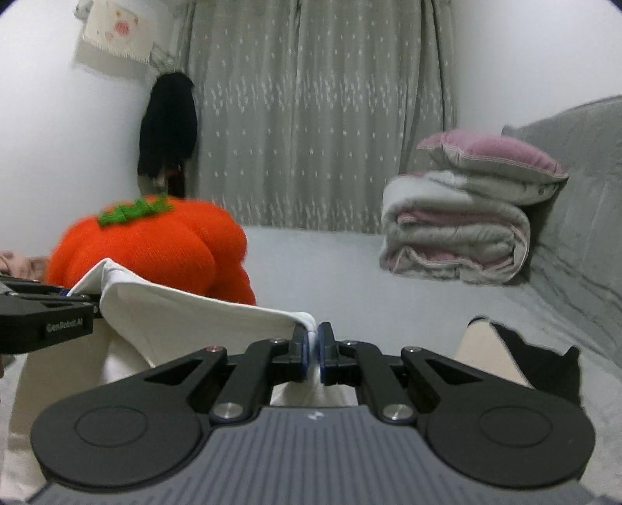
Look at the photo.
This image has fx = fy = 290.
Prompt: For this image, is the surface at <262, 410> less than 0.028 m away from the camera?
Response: no

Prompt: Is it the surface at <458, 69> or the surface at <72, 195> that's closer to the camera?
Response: the surface at <72, 195>

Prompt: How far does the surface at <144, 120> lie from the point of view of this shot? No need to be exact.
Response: around 2.0 m

